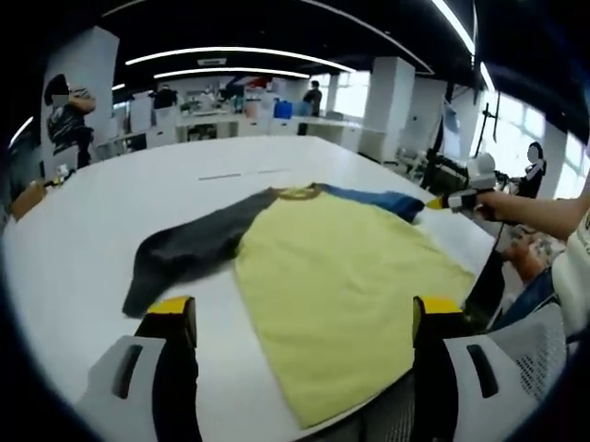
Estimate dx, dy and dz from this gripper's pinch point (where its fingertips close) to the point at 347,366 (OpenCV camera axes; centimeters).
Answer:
(4.5, 9.5, 2.2)

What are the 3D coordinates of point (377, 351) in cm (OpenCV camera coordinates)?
(7.9, 14.1, 16.1)

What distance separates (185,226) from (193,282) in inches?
4.96

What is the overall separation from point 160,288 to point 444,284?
41.9 centimetres

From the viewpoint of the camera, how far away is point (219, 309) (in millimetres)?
190

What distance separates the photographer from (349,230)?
0.352 meters

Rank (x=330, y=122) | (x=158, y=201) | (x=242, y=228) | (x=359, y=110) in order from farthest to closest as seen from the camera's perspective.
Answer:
(x=359, y=110) > (x=330, y=122) > (x=158, y=201) > (x=242, y=228)

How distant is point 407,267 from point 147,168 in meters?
0.871

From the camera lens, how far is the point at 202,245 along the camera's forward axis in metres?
0.259

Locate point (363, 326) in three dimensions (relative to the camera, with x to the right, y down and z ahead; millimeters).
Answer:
(68, 123, 189)

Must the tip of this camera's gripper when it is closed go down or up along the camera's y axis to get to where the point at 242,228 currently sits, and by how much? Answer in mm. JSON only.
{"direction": "up", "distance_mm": 33}

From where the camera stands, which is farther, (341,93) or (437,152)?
(341,93)

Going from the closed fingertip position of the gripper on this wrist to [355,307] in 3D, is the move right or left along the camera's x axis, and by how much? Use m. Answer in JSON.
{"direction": "right", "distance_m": 0.065}

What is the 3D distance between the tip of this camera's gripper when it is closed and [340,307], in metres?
0.115

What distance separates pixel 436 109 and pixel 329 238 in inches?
182.23

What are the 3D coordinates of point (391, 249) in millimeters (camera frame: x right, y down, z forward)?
(155, 55, 318)

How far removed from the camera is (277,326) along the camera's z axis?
183mm

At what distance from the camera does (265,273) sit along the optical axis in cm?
24.6

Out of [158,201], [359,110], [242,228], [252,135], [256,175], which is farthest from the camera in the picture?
[359,110]

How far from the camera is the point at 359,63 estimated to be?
3.595 meters

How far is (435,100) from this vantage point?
9.827 feet

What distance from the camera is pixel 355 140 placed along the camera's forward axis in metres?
3.030

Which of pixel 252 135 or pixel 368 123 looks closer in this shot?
pixel 252 135

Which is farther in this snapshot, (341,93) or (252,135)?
(341,93)

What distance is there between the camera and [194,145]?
84.2cm

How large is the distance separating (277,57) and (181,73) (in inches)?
109.72

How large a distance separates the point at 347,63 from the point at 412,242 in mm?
5344
